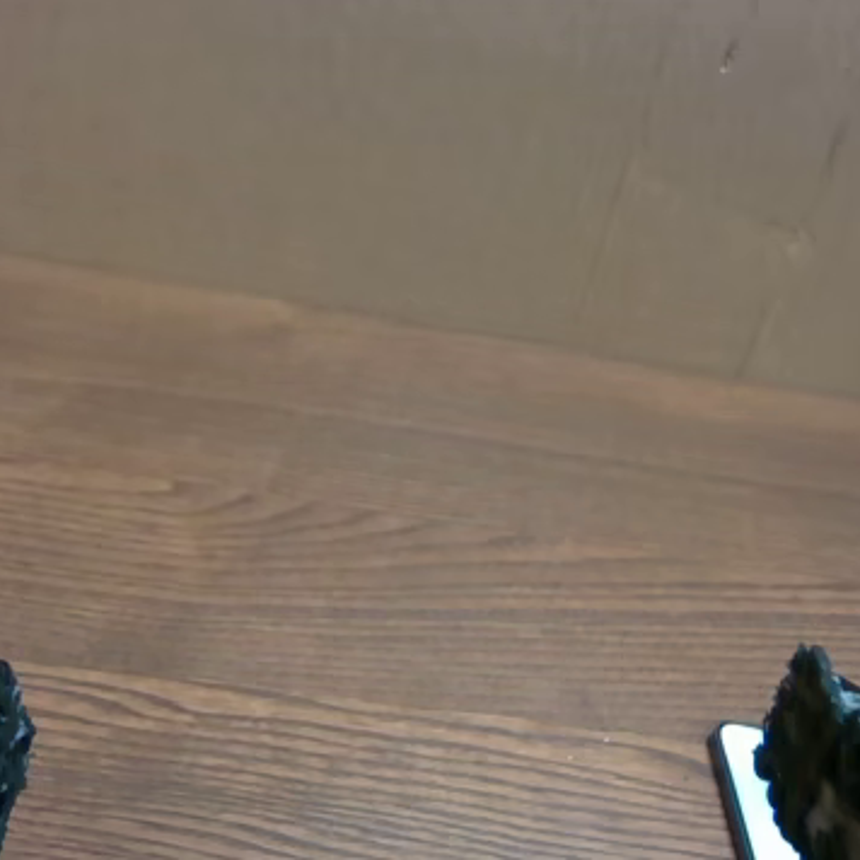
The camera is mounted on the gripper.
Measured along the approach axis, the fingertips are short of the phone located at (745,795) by 126 millimeters.
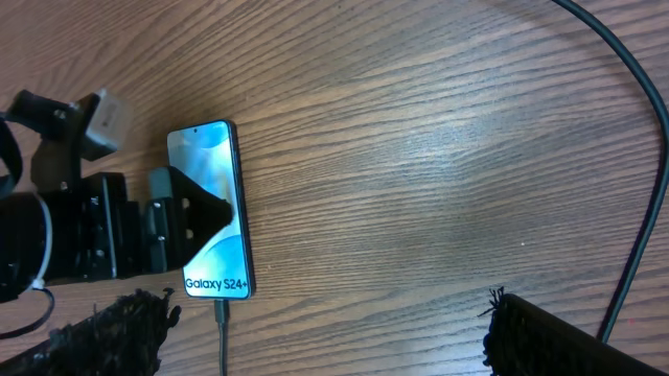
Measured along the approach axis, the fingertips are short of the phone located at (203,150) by 211 millimeters.
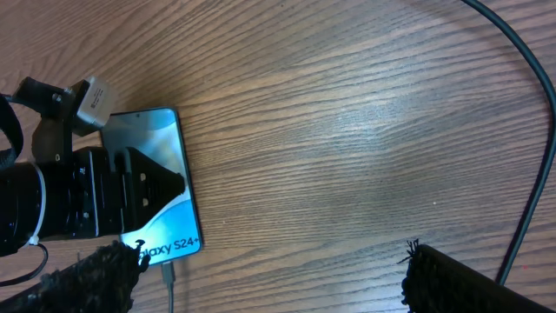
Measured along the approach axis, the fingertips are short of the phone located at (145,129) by 201 millimeters.
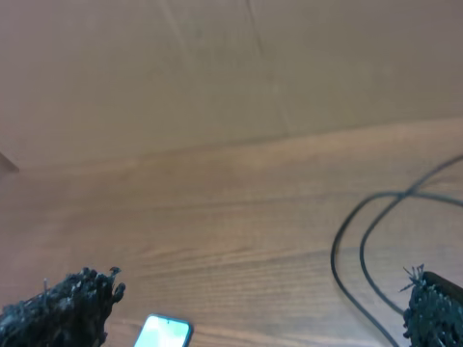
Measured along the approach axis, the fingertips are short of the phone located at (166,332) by 214 millimeters.
